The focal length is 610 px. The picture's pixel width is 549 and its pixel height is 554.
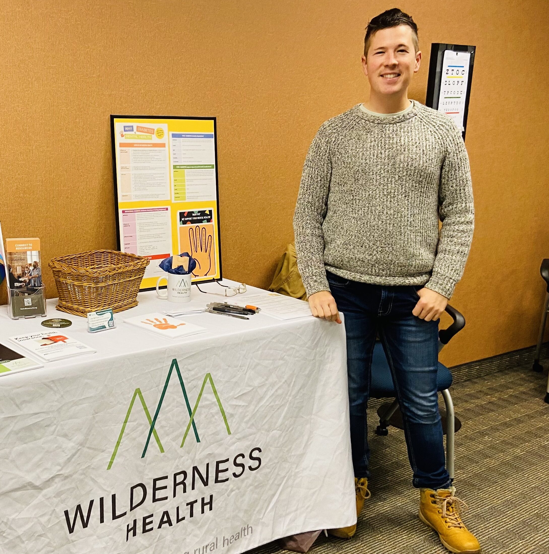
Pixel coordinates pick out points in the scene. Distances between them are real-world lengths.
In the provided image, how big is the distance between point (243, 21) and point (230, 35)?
0.24 feet

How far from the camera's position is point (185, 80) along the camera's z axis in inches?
81.2

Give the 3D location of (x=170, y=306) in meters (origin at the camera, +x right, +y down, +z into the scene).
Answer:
(-0.31, 0.09, 1.81)

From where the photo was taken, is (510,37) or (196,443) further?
(510,37)

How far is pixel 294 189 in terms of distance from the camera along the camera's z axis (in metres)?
2.44

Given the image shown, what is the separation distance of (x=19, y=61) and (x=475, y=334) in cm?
257

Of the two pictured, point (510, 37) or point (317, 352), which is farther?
point (510, 37)

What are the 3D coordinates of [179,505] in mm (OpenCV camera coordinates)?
(-237, 569, 1517)

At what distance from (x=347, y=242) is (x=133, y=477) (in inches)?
33.3

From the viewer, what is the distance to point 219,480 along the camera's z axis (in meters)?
1.58

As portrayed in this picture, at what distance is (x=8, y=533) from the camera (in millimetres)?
1258

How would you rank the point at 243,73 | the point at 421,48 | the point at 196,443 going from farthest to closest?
the point at 421,48 → the point at 243,73 → the point at 196,443

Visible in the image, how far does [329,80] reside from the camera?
2432 millimetres

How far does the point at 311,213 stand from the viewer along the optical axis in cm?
180

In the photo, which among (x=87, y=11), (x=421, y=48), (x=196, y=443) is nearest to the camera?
(x=196, y=443)

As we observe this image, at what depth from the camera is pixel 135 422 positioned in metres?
1.42

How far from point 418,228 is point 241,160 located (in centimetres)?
82

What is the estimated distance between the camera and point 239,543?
1650mm

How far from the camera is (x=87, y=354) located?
136 centimetres

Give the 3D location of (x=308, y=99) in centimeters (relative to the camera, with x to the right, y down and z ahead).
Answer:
(13, -70, 239)

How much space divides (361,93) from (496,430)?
1572 millimetres

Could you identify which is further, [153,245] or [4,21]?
[153,245]

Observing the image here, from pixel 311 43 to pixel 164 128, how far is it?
0.73m
